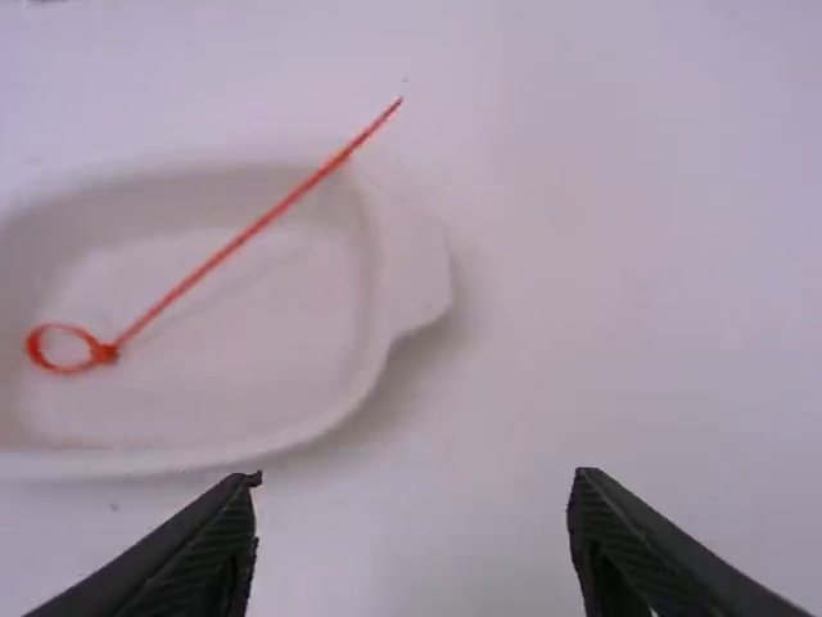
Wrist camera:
<question>lateral delta fingertips to the white dish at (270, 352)
In cm, please. Round it.</question>
<answer>7 cm to the left</answer>
<question>Along the approach axis only, how far from the fingertips to the white dish, in cm? Round it.</question>
<answer>13 cm</answer>
